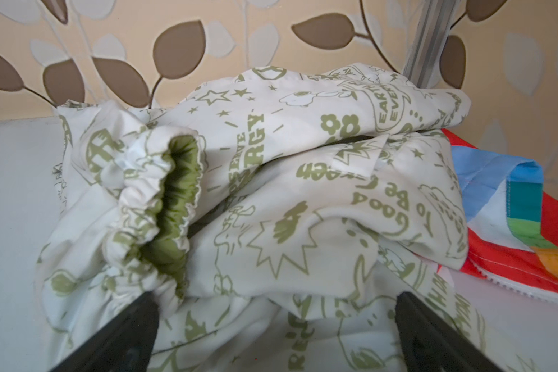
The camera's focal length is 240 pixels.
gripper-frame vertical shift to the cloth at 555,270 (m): 0.06 down
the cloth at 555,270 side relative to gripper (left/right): right
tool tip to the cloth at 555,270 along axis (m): 0.07
